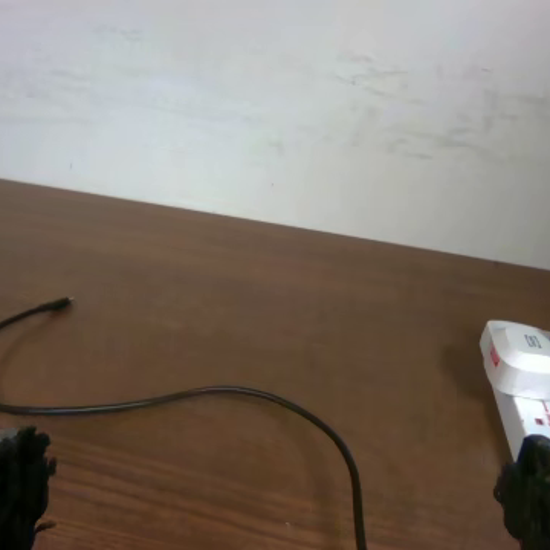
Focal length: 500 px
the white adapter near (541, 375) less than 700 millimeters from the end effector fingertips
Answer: yes
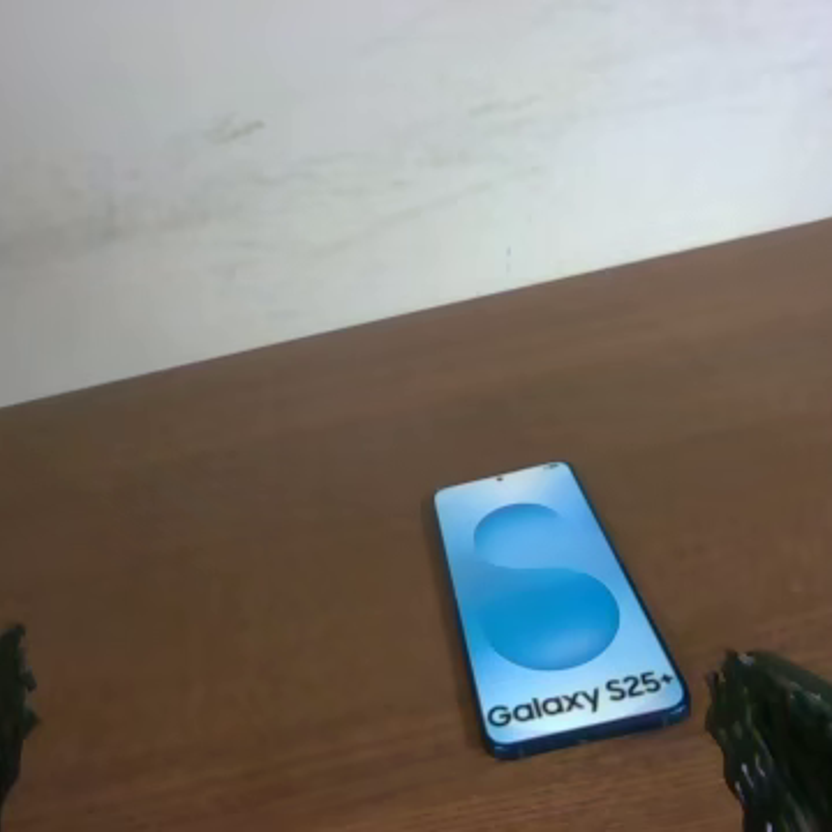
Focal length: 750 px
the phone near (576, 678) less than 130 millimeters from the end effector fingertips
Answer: no
